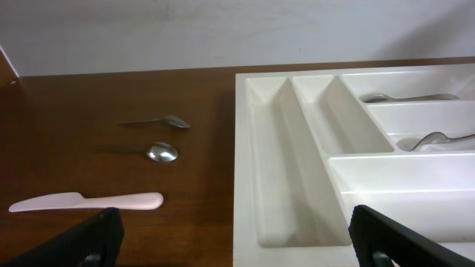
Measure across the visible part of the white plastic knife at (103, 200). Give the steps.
Physical span ~ 17.5 cm
Opposite edges: (16, 202), (162, 200)
Span in the image = sqrt((162 - 16)**2 + (202 - 200)**2) = 146 px
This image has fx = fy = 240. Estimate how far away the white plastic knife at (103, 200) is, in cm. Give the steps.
Depth = focal length * physical span / span in the image = 240 * 17.5 / 146 = 28.8 cm
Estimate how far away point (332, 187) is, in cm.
21.4
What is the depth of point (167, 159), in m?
0.328
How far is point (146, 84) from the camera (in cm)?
52.4
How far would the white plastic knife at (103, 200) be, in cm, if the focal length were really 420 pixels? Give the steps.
Depth = focal length * physical span / span in the image = 420 * 17.5 / 146 = 50.3 cm
